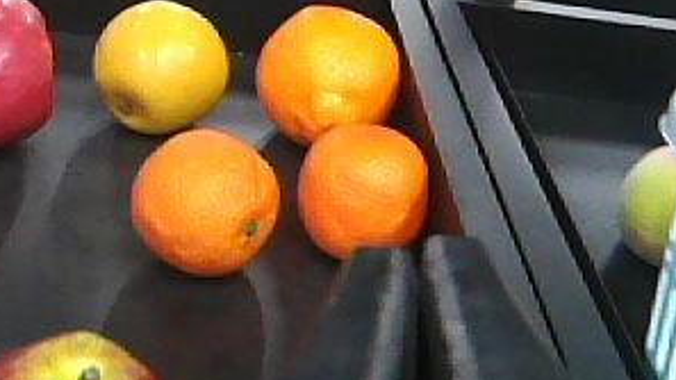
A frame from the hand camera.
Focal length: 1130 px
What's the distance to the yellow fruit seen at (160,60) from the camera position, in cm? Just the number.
68.6
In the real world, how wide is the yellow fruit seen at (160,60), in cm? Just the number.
8.2
